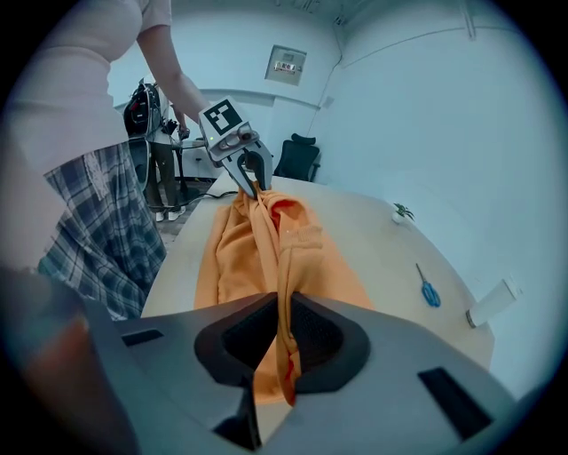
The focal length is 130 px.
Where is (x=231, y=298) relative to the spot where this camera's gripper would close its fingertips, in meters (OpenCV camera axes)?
(-0.064, 0.041, 0.053)

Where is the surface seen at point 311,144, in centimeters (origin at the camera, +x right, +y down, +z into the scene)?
(36.0, -114.5, 167.8)

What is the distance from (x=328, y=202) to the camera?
1.690 feet

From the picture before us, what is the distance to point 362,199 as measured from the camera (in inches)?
26.14

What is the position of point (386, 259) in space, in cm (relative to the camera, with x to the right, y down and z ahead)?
(27.7, 8.8, 31.2)

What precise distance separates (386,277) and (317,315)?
0.293 meters

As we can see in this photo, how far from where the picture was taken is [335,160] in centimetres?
138.8

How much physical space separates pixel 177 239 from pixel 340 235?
15.03 inches

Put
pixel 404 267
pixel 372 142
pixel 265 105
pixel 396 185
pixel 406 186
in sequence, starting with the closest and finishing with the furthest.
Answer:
pixel 404 267
pixel 406 186
pixel 396 185
pixel 372 142
pixel 265 105

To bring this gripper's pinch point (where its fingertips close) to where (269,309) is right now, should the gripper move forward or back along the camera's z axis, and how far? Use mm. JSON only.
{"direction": "back", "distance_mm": 19}

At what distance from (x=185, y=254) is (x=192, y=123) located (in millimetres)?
2155

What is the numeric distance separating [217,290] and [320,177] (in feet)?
5.970

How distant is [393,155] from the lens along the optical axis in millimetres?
704

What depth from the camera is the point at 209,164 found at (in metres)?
1.867

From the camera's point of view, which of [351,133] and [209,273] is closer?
[209,273]

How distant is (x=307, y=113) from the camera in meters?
1.567

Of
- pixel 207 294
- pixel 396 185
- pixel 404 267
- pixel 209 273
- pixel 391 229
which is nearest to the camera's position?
pixel 207 294

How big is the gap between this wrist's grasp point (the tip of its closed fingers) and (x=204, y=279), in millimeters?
132

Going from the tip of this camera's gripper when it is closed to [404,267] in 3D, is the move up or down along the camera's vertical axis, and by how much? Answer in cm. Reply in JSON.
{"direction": "down", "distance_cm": 6.2}

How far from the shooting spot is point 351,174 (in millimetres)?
1145

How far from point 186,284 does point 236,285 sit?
0.078 metres

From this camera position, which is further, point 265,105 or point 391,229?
point 265,105

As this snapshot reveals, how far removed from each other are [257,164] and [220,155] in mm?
78

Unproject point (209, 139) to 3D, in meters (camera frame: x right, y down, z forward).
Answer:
(-0.128, -0.149, 0.186)

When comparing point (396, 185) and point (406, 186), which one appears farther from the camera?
point (396, 185)

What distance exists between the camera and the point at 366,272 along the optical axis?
26.1cm

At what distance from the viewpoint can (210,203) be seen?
0.336m
